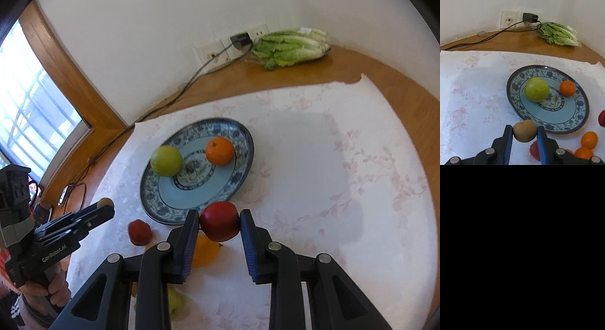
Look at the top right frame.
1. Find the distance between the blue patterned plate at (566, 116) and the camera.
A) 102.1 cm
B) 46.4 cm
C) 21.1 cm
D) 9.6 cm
C) 21.1 cm
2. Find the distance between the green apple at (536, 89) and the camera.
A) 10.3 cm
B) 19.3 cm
B) 19.3 cm
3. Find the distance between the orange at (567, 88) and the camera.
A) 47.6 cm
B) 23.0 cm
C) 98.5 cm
B) 23.0 cm
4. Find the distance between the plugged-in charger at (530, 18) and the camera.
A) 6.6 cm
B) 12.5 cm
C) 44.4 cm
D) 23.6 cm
C) 44.4 cm
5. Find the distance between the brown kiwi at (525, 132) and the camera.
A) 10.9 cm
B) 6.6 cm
A) 10.9 cm
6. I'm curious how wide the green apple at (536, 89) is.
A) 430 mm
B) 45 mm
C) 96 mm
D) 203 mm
B) 45 mm
